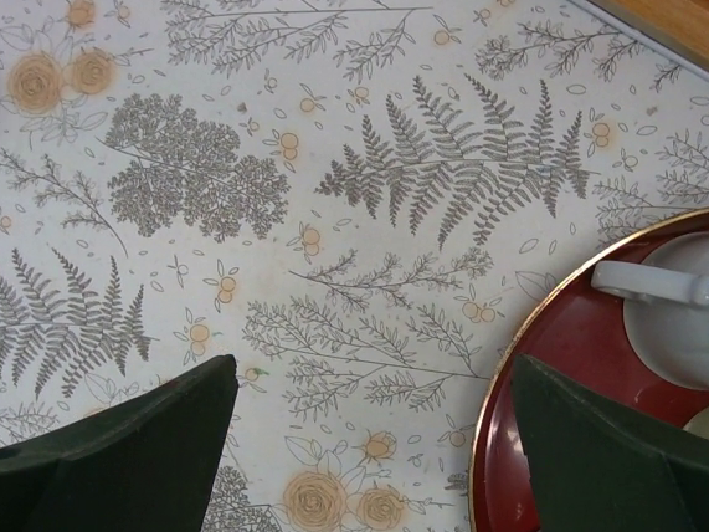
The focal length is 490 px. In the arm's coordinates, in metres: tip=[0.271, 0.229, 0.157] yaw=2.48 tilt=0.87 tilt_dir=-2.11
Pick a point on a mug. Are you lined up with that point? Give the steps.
Mug: pixel (697, 297)
Spot straight below the gripper: (410, 333)
Error right in the picture ≈ 0.126 m
Error up in the picture ≈ 0.020 m
Picture right, in the arm's axes = (cos(yaw), sin(yaw)) = (cos(2.48), sin(2.48)) = (-0.789, 0.614)
Picture up, in the arm's axes = (-sin(yaw), cos(yaw)) = (-0.614, -0.789)
Move = error right * picture right + error up * picture up = 0.126 * (-0.789, 0.614) + 0.020 * (-0.614, -0.789) = (-0.112, 0.062) m
Goal = tip + move = (0.271, 0.229) + (-0.112, 0.062) = (0.159, 0.291) m
Length of the move = sqrt((-0.112)^2 + 0.062^2) = 0.128 m
Lined up (within 0.02 m)? 0.128 >= 0.02, so no
